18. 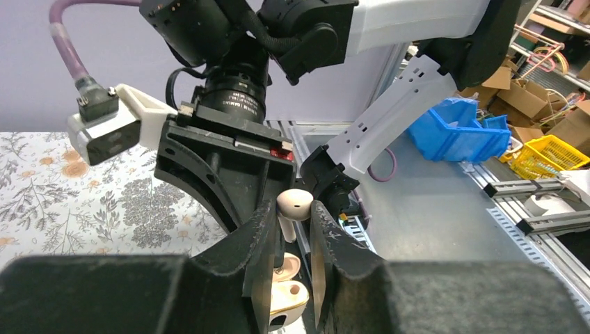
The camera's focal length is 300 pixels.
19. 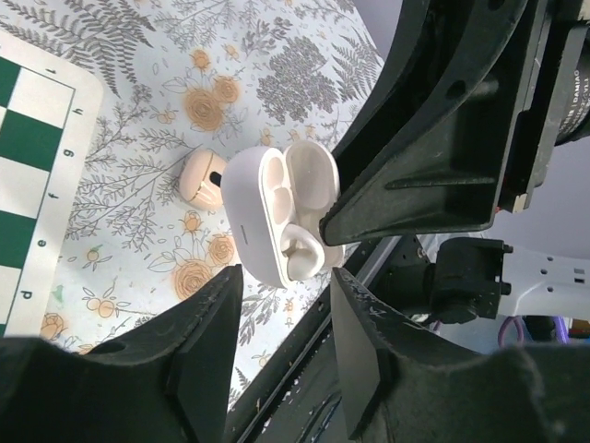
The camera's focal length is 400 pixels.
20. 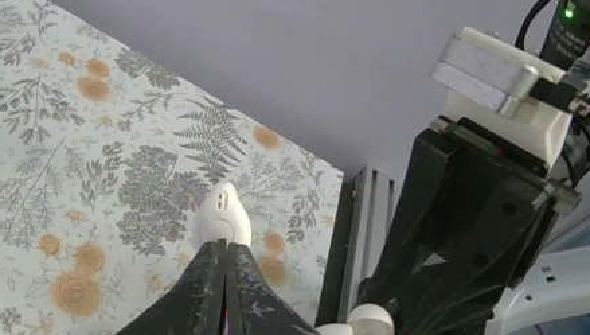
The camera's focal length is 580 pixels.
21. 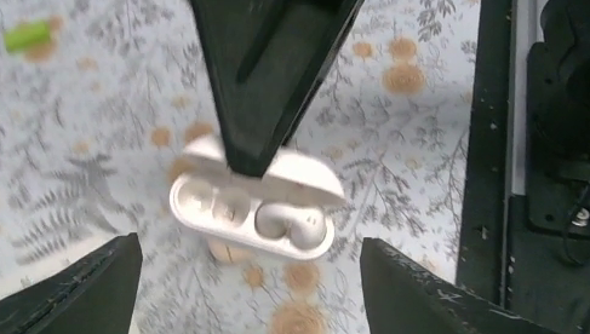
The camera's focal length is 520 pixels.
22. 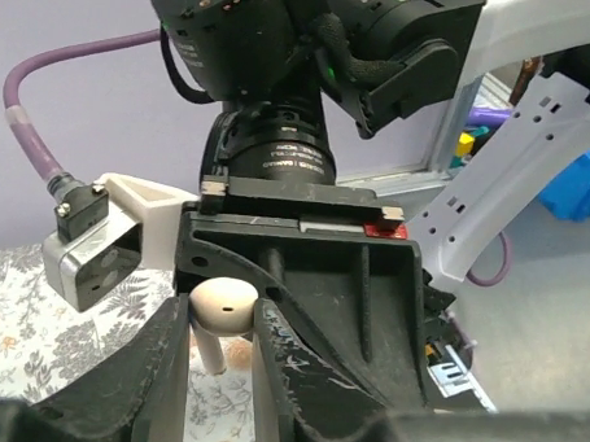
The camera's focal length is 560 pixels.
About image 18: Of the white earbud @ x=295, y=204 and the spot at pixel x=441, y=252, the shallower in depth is the white earbud @ x=295, y=204.
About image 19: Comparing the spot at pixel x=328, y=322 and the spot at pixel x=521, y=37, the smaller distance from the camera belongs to the spot at pixel x=521, y=37.
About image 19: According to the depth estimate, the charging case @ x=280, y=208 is one hundred sixty-six millimetres from the camera.
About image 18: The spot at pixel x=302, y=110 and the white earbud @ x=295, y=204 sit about six hundred seventy-four millimetres from each other.
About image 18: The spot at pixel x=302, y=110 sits seven hundred eighty-six millimetres from the camera.
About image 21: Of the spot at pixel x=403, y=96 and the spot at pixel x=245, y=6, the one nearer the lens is the spot at pixel x=245, y=6.
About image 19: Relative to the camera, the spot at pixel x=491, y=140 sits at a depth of one hundred sixty-seven millimetres.
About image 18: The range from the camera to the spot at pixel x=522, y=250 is six hundred twenty millimetres.
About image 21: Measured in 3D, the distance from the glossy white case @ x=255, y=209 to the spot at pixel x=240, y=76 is fifty-two millimetres.
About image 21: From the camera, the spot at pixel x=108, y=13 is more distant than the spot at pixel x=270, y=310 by two hundred seven millimetres.
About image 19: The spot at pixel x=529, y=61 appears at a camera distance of one hundred forty-nine millimetres.
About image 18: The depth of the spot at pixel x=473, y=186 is seven hundred forty-eight millimetres.
